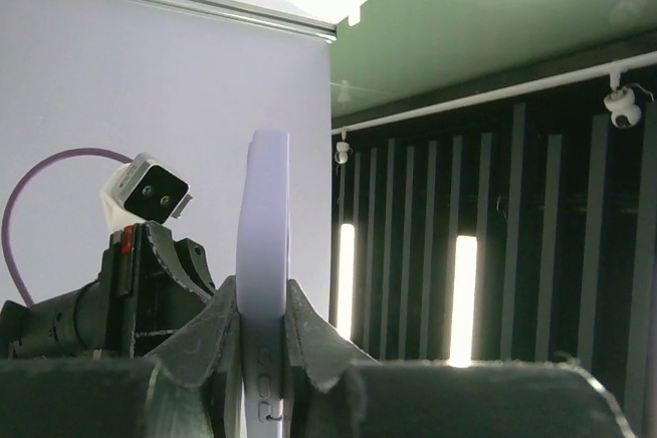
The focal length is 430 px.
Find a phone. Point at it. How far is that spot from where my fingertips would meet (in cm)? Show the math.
Where the fingertips would meet: at (262, 283), depth ≈ 14.9 cm
Phone: at (263, 244), depth ≈ 11.0 cm
Forward = object depth - fingertip depth = 11.0 - 14.9 = -3.9 cm
Right of the fingertips ≈ 0.1 cm
Down from the fingertips ≈ -1.5 cm
Straight-line distance = √(forward² + right² + down²) = √((-3.9)² + 0.1² + (-1.5)²) = 4.2 cm
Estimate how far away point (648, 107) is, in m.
1.41
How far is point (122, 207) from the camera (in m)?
0.31
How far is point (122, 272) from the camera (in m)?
0.27
